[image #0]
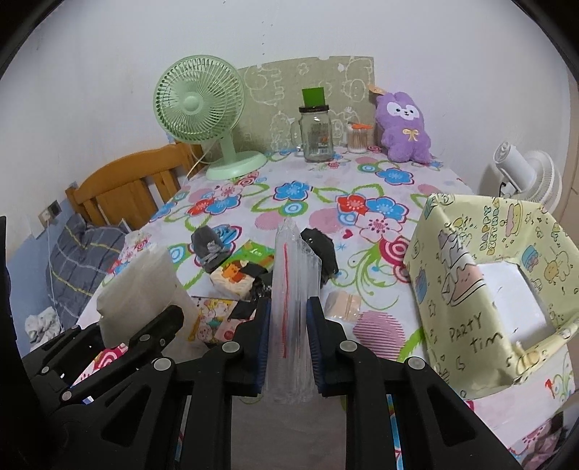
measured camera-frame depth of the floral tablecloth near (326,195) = 378 mm
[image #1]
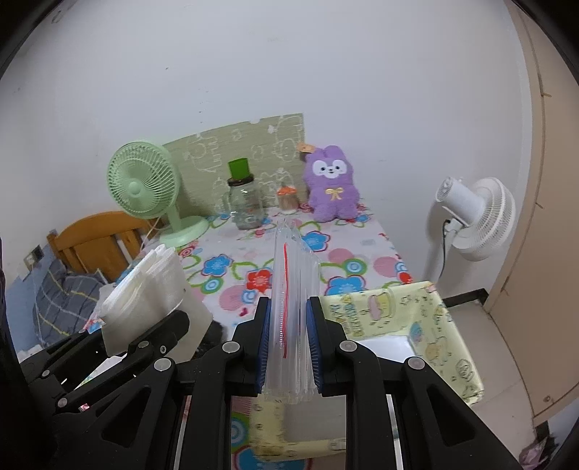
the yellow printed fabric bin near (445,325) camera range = 175 mm
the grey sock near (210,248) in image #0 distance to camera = 246 mm
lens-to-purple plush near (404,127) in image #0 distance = 431 mm
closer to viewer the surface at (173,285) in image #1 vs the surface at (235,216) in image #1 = The surface at (173,285) in image #1
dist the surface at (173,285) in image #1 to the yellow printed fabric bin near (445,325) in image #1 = 247 mm
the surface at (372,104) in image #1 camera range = 525 mm
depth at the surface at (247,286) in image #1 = 414 mm
